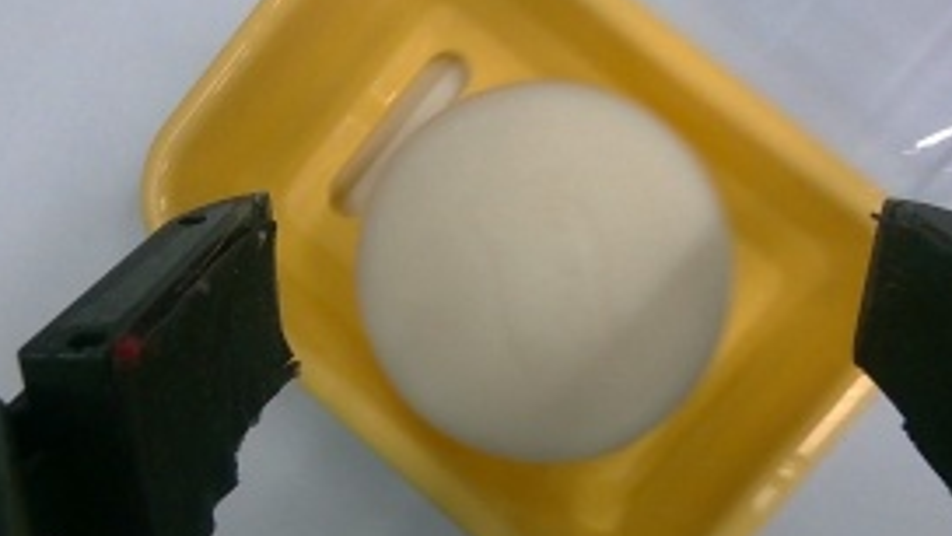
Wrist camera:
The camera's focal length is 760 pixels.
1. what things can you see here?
a yellow tray, an off-white round object, two black gripper fingers
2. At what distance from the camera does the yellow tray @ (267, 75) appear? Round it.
6 in
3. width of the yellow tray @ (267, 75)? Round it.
5 in
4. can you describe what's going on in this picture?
a pale, round object is sitting in a yellow tray on a light surface, seen from above. two dark gripper fingers come in from the left and right edges, and the view is a bit blurry.
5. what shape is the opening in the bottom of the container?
it's a long, narrow slot with rounded ends.
